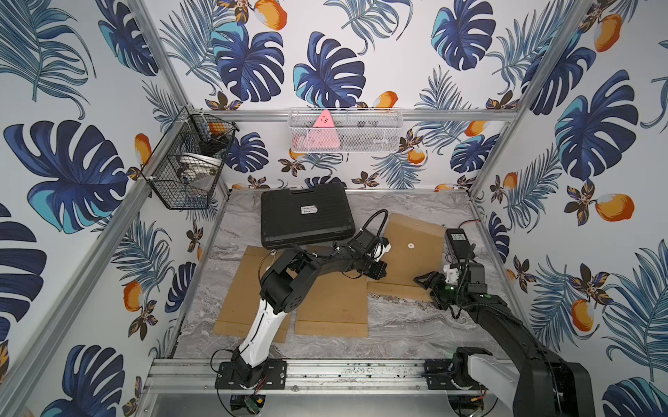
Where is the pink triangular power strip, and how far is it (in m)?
(323, 134), 0.930 m
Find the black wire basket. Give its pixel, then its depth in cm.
(181, 171), 85.5 cm
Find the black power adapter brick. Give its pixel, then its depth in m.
(462, 248), 1.020 m
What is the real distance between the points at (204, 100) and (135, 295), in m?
0.677
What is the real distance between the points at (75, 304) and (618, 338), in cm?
117.9
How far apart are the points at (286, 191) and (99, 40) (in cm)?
69.0
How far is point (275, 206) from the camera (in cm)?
108.5
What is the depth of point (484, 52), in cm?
81.0
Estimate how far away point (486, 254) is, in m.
1.030
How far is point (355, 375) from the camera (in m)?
0.772
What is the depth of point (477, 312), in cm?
61.8
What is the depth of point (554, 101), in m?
0.808
